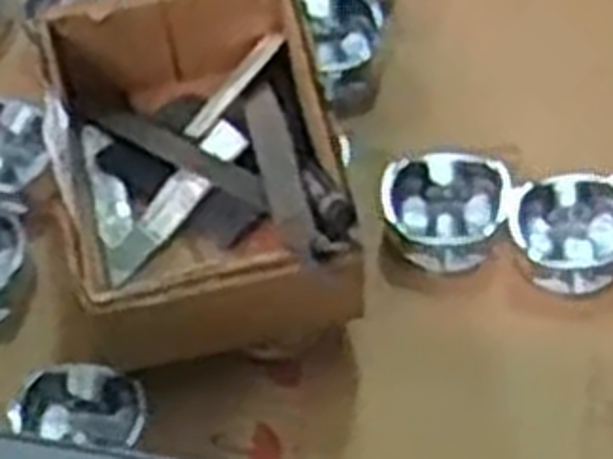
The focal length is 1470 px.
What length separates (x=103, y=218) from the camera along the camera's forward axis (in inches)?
34.04

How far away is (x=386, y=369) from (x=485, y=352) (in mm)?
62

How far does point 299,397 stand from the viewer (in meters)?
0.869

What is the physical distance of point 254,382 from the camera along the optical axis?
0.870 metres

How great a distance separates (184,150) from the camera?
0.847 m

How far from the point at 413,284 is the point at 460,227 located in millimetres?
46

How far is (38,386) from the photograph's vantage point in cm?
83.5

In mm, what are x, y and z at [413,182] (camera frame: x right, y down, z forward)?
(66, -29, 902)

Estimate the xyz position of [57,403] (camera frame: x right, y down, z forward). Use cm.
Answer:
(-14.2, 10.0, 84.1)

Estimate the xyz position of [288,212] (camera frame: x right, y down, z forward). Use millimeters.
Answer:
(-9, -9, 771)

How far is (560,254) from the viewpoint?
2.870ft

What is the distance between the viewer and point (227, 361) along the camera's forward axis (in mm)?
875

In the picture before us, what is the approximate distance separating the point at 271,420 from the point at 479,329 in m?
0.140

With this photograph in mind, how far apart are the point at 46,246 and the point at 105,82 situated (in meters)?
0.106

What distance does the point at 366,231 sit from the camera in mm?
919

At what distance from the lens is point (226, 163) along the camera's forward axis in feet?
2.738

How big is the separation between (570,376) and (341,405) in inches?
5.57

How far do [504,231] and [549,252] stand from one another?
0.100 ft
